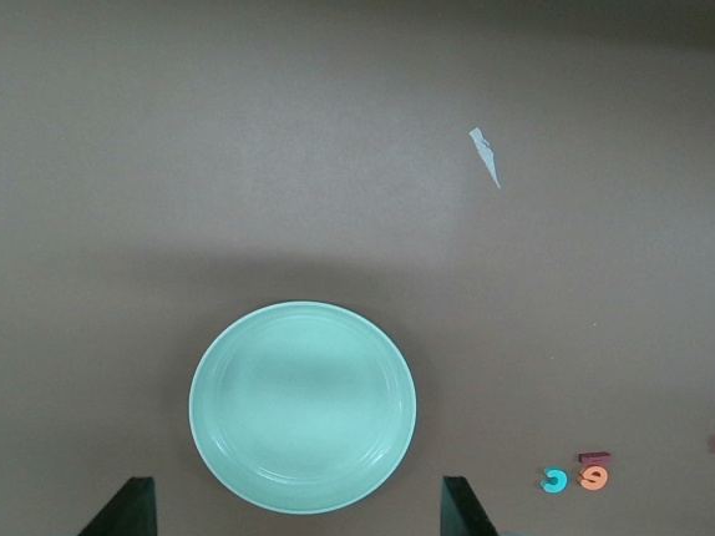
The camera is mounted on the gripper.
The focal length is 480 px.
**Question:** Out of the paper scrap at (482,146) and the blue plate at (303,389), which is closer to the end effector?
(A) the blue plate
(B) the paper scrap
**Answer:** A

